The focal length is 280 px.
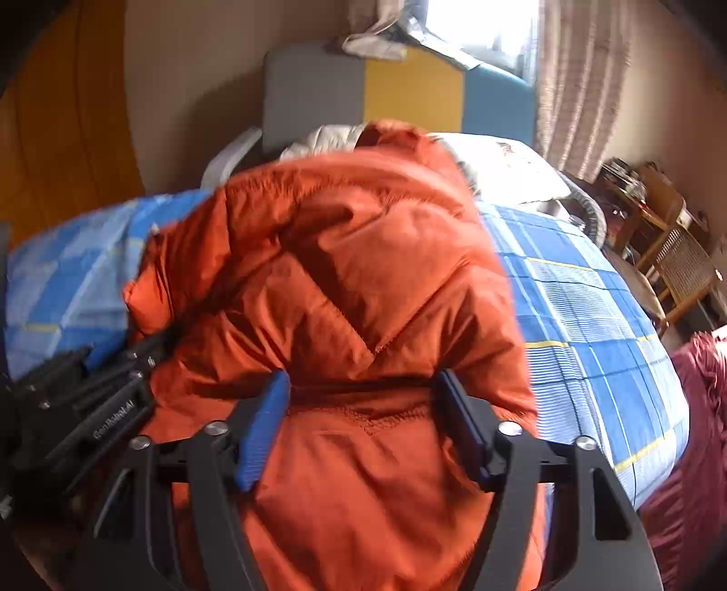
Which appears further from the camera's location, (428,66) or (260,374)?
(428,66)

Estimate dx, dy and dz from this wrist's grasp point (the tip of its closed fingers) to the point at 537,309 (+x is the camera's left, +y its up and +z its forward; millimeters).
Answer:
(-200, 27, 148)

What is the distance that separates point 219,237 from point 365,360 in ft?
0.309

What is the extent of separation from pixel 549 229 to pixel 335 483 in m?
0.513

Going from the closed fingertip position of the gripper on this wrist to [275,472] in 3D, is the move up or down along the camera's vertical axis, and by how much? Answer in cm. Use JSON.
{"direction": "down", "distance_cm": 2.2}

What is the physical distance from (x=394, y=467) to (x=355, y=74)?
3.489 feet

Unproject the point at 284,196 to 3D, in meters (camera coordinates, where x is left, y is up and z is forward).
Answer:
(0.039, 0.052, 0.127)

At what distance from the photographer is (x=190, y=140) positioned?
1.026 meters

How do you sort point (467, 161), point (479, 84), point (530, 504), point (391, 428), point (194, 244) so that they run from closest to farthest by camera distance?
point (530, 504) < point (391, 428) < point (194, 244) < point (467, 161) < point (479, 84)

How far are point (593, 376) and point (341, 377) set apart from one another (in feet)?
0.947

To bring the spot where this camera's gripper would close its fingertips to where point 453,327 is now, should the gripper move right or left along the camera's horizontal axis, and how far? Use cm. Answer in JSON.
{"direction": "right", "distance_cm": 3.5}

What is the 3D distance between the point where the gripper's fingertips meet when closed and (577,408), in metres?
0.225

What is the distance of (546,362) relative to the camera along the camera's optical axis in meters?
0.233

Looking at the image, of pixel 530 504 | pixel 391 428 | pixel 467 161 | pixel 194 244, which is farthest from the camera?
pixel 467 161

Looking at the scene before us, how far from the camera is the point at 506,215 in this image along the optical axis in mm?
410

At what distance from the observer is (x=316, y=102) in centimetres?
77.9

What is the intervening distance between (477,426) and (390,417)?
3.7 centimetres

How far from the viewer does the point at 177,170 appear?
112.4 centimetres

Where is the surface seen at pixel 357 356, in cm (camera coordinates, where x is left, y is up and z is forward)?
(0.2, -2.1, 10.6)

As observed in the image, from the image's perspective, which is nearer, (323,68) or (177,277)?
(177,277)

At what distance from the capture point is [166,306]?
133mm

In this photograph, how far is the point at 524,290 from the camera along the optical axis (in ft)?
0.976

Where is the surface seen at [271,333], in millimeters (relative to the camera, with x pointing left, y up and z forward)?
(38, -13, 110)

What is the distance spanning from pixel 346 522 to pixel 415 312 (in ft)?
0.268

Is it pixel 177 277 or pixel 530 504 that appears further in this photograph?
pixel 177 277

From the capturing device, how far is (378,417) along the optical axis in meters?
0.102

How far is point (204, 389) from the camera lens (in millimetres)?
109
